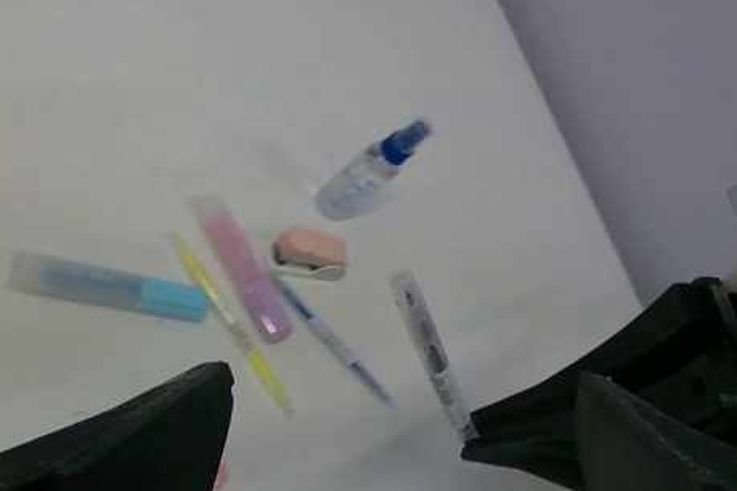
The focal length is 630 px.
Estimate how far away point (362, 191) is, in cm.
50.8
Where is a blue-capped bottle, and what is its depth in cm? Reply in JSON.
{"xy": [347, 194], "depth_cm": 51.4}
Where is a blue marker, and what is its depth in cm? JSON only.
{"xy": [315, 323], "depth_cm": 49.4}
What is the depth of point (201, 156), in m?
0.482
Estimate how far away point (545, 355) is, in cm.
67.1
